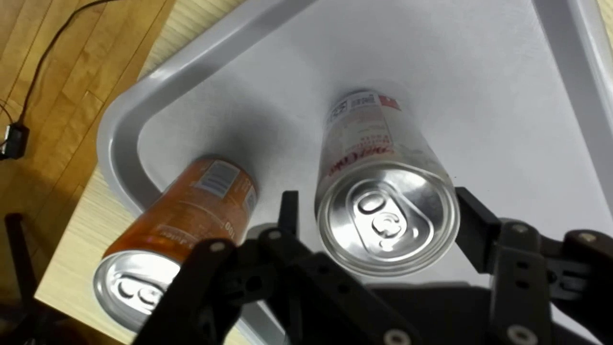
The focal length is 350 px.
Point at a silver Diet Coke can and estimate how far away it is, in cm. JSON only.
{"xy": [364, 124], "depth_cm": 16.1}
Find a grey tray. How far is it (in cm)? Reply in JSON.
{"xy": [498, 110], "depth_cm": 21.6}
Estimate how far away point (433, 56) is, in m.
0.21
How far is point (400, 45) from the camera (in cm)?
20.5
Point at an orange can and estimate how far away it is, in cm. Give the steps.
Pixel: (191, 206)
Endpoints: (106, 312), (246, 172)
Span in pixels = √((246 − 106)² + (312 − 172)²) = 198 px
Physical span ≈ 11.1 cm
Depth = focal length × physical span / span in pixels = 350 × 11.1 / 198 = 19.6 cm
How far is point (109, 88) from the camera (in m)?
1.00
